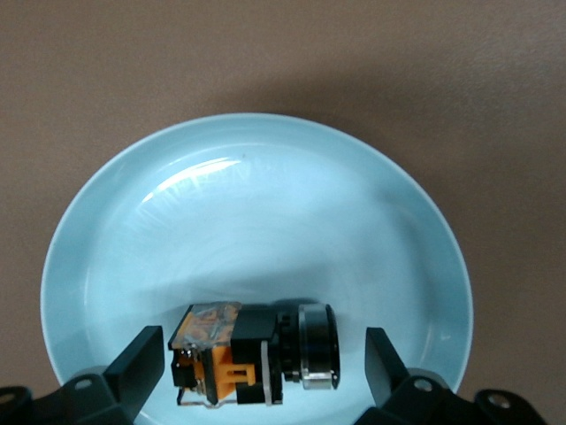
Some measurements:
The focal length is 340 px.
orange switch (x, y): (251,354)
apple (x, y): Not in the image.
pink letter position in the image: Pink letter not visible.
